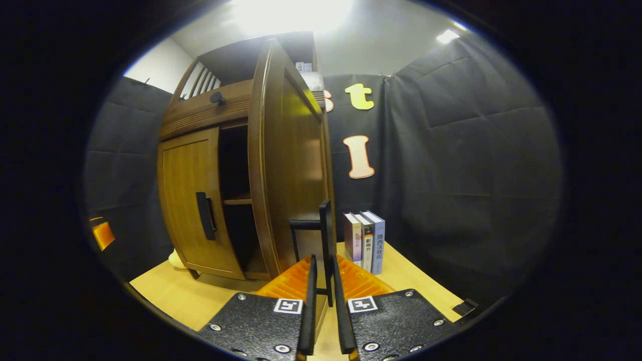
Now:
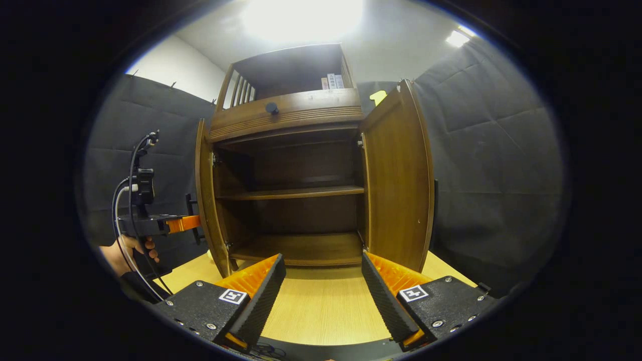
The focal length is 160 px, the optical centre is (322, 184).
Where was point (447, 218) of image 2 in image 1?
[427, 222]
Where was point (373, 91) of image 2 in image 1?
[349, 84]
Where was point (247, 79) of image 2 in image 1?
[212, 71]
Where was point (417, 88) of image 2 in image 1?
[397, 81]
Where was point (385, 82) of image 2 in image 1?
[364, 76]
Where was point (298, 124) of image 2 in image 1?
[243, 114]
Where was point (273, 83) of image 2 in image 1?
[239, 74]
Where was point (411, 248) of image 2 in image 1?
hidden
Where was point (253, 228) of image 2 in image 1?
hidden
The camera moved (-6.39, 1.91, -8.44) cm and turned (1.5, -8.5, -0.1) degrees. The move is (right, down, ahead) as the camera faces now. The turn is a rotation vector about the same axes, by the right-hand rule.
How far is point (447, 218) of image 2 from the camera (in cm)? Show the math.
In image 1: (427, 222)
Lens distortion: too large to triangulate
Estimated depth ≈ 64.9 cm
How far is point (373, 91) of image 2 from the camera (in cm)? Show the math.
In image 1: (349, 84)
Lens distortion: too large to triangulate
Estimated depth ≈ 109.4 cm
